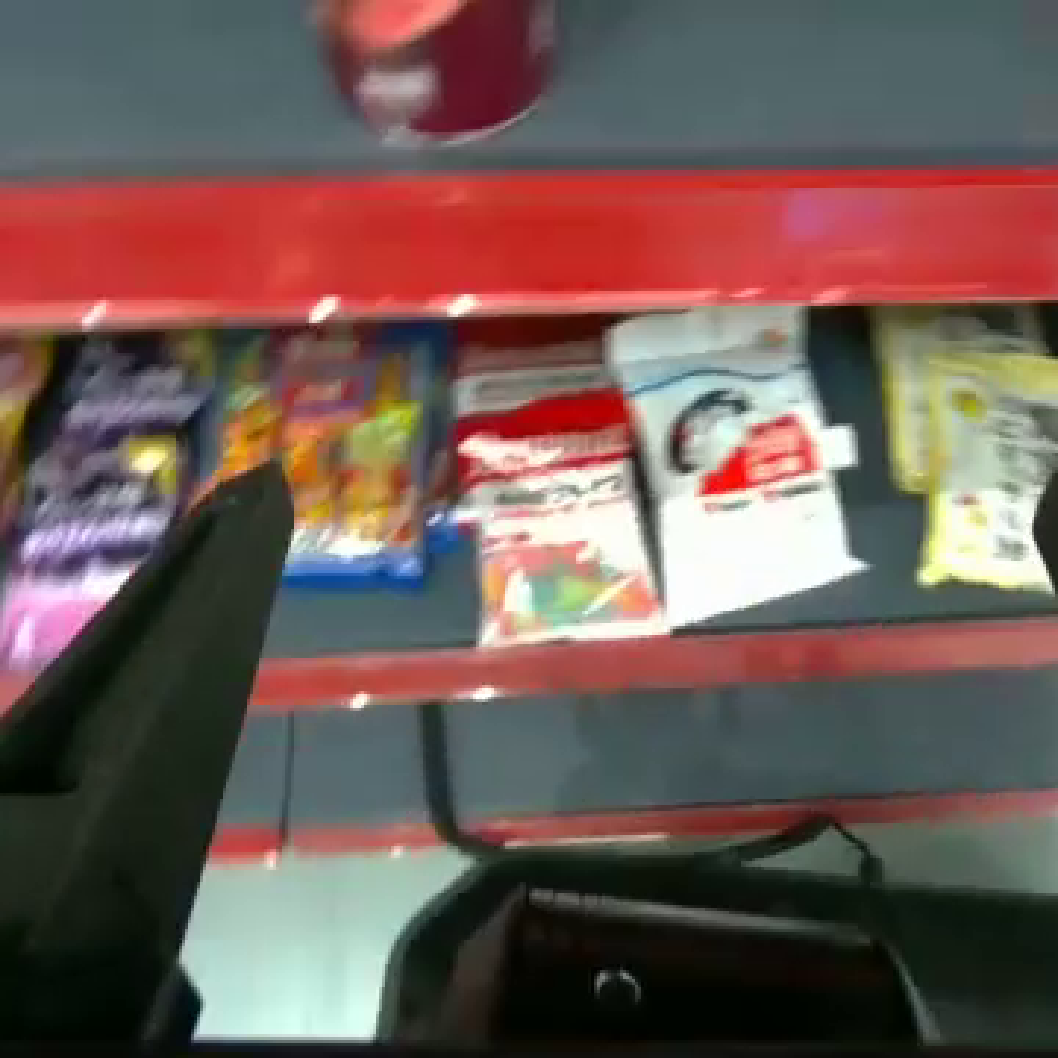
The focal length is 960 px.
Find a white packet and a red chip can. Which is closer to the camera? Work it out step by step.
White packet: at (712, 365), depth ≈ 66.8 cm
Red chip can: at (439, 60), depth ≈ 23.6 cm
Depths: 23.6 < 66.8
Closer: red chip can
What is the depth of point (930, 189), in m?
0.263
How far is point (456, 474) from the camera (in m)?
0.662
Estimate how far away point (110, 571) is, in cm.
63.9
